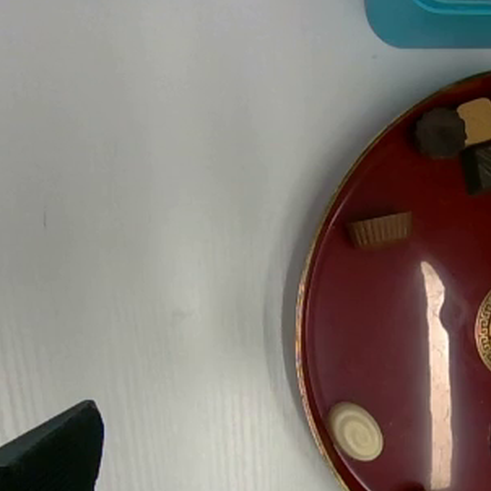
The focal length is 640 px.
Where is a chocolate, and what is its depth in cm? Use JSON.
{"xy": [441, 134], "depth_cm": 35.0}
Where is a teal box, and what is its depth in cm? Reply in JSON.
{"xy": [408, 17], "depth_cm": 33.0}
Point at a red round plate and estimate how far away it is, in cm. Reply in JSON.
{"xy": [386, 314], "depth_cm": 37.1}
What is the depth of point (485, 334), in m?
0.386
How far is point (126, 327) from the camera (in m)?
0.345
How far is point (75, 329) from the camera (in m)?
0.339
